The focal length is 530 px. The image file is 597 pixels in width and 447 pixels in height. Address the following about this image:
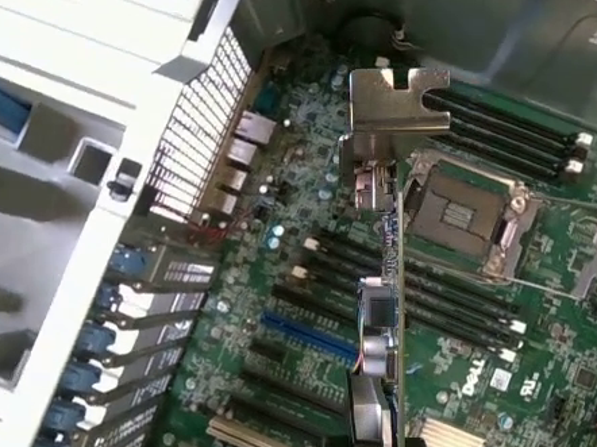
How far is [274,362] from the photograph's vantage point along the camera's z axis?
14.51 inches

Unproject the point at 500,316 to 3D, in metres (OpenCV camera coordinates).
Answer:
(0.136, 0.063, 0.347)

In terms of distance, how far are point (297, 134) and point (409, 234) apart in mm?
108

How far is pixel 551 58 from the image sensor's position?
0.997 ft

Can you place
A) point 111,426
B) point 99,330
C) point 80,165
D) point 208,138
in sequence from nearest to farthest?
1. point 99,330
2. point 111,426
3. point 208,138
4. point 80,165

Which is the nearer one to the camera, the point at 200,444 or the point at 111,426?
the point at 111,426

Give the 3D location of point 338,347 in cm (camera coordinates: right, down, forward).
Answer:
(2.7, 8.5, 35.9)

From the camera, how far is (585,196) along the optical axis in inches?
13.98

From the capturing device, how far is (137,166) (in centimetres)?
23.8

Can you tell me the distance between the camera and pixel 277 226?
0.372m

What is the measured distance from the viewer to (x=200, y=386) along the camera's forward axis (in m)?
0.375

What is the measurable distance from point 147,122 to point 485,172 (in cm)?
23.5

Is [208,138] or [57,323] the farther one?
[208,138]

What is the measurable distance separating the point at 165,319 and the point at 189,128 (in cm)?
11.4

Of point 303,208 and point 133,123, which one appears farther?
point 303,208

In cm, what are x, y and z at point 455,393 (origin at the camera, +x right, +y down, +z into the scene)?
(10.6, 11.5, 34.8)

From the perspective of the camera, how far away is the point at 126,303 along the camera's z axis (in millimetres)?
275

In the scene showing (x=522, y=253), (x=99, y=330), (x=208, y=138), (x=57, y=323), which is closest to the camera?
(x=57, y=323)

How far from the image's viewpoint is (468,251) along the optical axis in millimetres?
358

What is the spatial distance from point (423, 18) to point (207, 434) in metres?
0.310

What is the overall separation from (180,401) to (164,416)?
1.6 cm

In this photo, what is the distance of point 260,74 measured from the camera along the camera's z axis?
37.4 centimetres

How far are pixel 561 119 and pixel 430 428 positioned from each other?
23.3 centimetres
